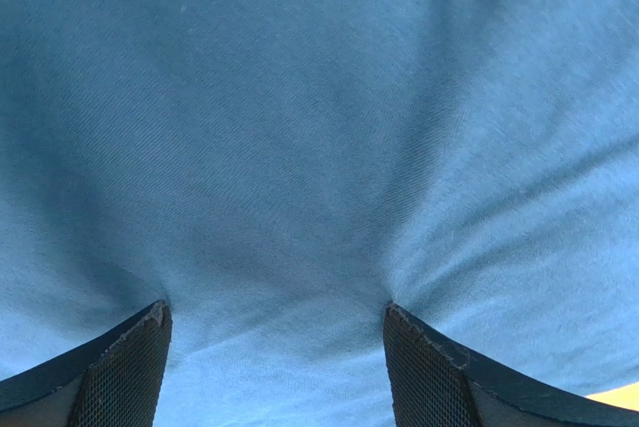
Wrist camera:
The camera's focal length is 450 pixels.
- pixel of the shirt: (277, 157)
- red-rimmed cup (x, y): not in the image
